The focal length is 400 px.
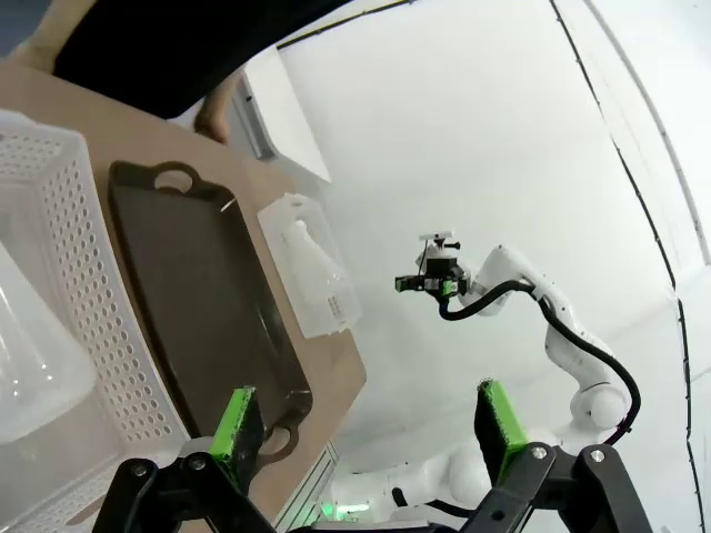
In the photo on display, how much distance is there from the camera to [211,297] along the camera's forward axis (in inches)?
20.34

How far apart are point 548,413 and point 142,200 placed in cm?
176.7

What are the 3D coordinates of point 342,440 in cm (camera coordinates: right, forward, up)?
(-5.9, 183.3, -81.1)

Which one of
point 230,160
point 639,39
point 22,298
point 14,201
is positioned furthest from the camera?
point 639,39

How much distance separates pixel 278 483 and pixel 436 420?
1372 mm

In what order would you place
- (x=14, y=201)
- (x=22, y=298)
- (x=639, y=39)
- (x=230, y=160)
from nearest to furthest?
(x=22, y=298), (x=14, y=201), (x=230, y=160), (x=639, y=39)

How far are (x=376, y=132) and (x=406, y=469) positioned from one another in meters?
1.24

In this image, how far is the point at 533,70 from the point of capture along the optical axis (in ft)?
4.64

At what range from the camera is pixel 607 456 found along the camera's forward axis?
0.08 meters

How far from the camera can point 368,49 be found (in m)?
1.53

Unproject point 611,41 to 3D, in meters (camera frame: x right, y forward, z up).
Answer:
(1.145, 1.321, 1.030)

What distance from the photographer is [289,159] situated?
1.17m

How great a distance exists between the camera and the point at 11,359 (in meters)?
0.16

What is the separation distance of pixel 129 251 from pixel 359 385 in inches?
26.91

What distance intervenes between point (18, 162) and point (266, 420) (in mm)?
438

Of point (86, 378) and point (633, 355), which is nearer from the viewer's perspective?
point (86, 378)

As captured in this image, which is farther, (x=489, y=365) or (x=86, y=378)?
(x=489, y=365)

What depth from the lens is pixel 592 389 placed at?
0.72 metres

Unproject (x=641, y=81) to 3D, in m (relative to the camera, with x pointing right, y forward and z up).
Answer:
(1.273, 1.318, 0.848)

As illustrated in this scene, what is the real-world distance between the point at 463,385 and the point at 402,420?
326 millimetres

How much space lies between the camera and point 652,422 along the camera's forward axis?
4.800 ft

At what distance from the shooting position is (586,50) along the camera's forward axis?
135.3 centimetres

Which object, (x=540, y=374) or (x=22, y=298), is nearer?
(x=22, y=298)
